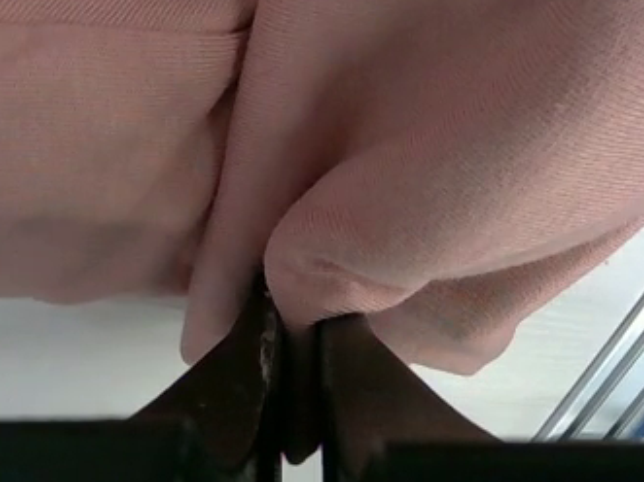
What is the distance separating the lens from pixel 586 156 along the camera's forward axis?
9.8 cm

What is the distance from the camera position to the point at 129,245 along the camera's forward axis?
0.14m

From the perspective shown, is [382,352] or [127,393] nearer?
[382,352]

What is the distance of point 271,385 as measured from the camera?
3.71 inches

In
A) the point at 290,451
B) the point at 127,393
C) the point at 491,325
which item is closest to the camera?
the point at 290,451

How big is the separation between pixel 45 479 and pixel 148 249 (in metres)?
0.12

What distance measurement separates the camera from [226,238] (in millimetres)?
141

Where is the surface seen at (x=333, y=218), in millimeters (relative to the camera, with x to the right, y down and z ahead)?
(2, -3, 113)

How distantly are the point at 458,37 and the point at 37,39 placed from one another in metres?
0.06

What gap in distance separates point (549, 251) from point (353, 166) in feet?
0.11

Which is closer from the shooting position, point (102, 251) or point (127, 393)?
point (102, 251)

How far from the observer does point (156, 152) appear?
0.436 ft

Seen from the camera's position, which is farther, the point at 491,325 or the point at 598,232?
the point at 491,325

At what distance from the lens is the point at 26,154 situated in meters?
0.12

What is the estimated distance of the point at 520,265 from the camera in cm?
13.2

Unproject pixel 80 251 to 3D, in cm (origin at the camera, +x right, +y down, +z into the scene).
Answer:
(-4.5, 0.2, 14.1)

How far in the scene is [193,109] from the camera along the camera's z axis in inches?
5.18

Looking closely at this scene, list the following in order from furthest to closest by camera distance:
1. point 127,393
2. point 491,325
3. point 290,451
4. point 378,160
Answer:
point 127,393 > point 491,325 > point 378,160 > point 290,451

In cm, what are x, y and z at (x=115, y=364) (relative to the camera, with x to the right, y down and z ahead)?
(-4.5, 2.7, 16.7)

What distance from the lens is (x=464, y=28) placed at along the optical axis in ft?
0.34

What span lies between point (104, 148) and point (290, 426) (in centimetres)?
6.4

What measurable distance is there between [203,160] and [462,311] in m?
0.06
